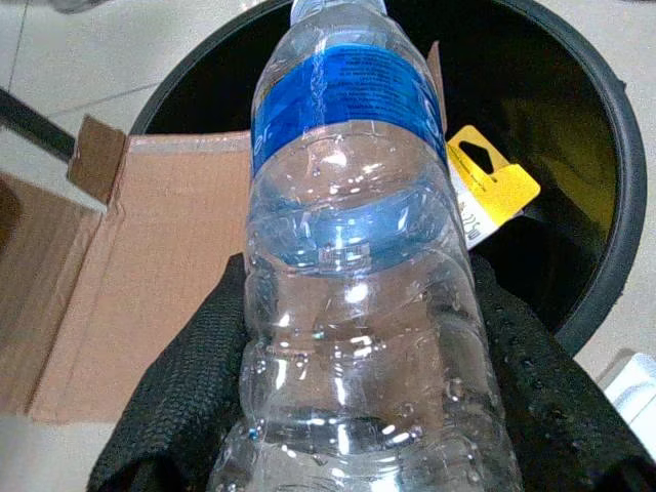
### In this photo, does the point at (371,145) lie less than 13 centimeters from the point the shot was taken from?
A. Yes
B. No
A

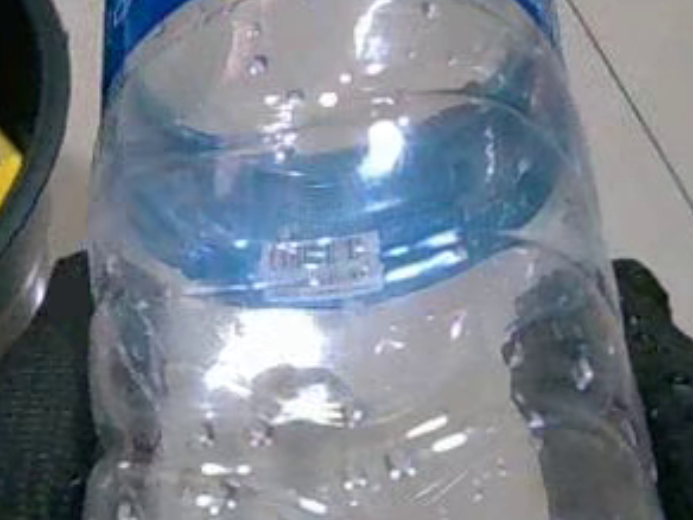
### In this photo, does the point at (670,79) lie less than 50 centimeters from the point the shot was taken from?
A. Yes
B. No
B

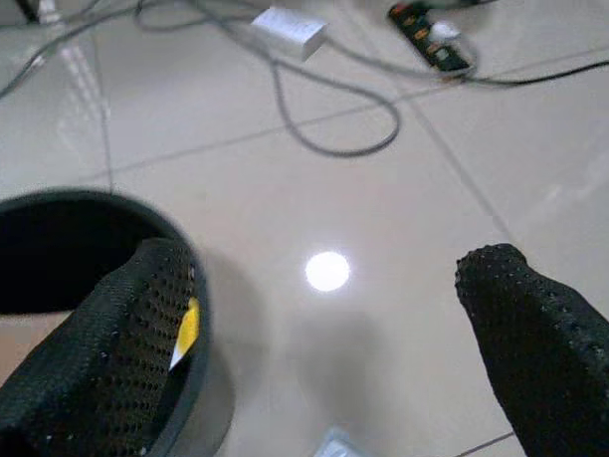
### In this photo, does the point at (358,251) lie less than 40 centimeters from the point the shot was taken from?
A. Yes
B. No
B

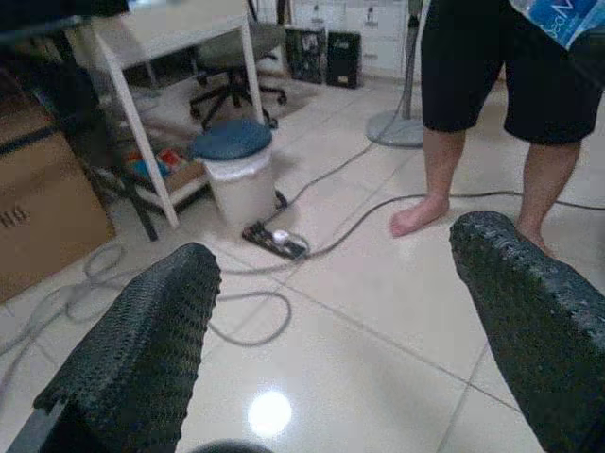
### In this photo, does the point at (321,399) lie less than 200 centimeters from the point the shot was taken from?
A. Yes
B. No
A

